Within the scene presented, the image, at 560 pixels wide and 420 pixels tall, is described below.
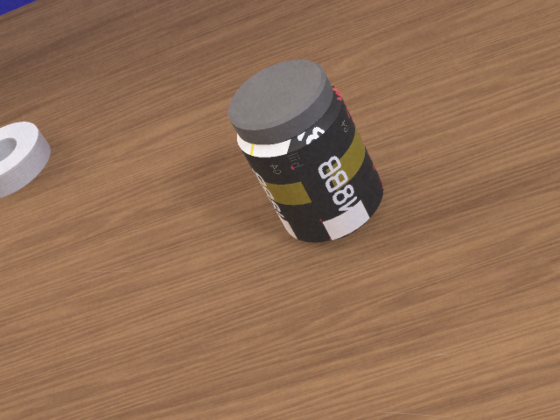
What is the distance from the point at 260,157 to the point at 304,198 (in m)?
0.036

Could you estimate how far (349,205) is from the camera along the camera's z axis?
2.117ft

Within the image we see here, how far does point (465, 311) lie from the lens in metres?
0.582

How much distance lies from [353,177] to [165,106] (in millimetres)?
264

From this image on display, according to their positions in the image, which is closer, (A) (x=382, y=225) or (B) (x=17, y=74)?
(A) (x=382, y=225)

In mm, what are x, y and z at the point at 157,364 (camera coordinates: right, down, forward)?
(-72, 90, 650)

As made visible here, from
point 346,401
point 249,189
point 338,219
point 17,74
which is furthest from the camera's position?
point 17,74

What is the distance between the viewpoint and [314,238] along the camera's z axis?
659mm

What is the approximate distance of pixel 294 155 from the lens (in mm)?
616

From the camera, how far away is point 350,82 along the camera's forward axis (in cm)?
78.0

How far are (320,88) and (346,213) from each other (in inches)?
3.09

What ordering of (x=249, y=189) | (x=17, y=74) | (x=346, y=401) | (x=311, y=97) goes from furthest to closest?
(x=17, y=74)
(x=249, y=189)
(x=311, y=97)
(x=346, y=401)

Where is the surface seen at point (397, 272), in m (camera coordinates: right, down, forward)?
(0.066, 0.035, 0.624)

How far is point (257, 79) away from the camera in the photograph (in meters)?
0.645

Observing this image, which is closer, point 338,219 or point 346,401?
point 346,401

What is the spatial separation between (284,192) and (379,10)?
0.824 feet

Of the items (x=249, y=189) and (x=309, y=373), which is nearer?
(x=309, y=373)

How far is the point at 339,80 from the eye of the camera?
2.586 feet

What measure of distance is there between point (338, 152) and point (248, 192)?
4.86 inches

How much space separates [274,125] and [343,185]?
59 mm

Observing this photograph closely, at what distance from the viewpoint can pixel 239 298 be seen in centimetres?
66.3

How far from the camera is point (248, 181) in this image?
744 millimetres

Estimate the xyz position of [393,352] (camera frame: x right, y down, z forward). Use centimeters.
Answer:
(5.9, 7.5, 58.2)
